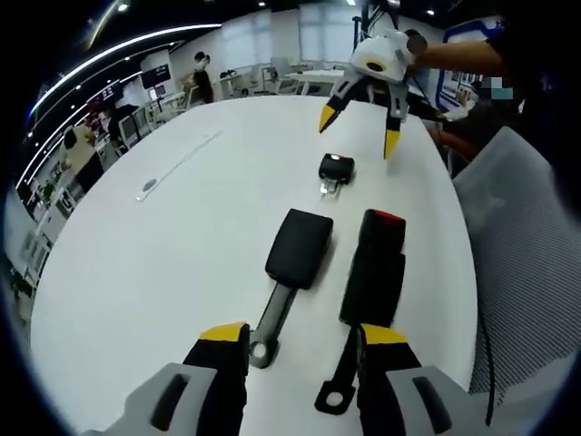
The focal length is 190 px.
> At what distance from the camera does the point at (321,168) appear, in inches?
around 10.7 inches
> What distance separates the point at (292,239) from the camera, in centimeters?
around 18.1 centimeters
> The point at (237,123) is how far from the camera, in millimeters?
around 455 millimeters
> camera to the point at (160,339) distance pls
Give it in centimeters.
around 14.3 centimeters
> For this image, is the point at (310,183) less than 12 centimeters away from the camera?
no
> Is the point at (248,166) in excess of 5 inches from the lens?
yes
